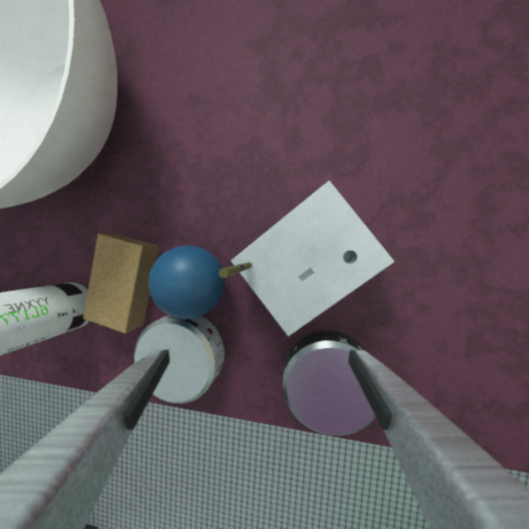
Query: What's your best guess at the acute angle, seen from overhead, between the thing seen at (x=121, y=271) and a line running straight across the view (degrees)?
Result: 76
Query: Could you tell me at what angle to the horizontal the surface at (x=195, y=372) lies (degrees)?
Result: 0
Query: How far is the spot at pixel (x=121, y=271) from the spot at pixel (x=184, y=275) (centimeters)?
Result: 9.1
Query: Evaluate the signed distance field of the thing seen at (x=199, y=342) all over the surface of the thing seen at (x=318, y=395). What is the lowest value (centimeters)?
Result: 6.4
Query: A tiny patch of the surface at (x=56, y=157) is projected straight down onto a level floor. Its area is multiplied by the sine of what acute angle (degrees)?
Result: 8
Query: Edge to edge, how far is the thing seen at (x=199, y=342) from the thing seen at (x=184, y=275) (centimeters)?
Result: 0.5
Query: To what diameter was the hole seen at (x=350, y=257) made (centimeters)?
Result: 1.1
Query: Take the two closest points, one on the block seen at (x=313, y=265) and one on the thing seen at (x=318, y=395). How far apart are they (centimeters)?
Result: 2.0
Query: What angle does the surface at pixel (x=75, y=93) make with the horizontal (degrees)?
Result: 86
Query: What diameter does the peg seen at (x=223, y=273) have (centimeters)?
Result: 0.6
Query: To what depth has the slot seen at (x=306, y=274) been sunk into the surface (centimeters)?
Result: 0.4
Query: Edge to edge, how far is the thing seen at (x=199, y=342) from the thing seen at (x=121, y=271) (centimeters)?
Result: 1.6
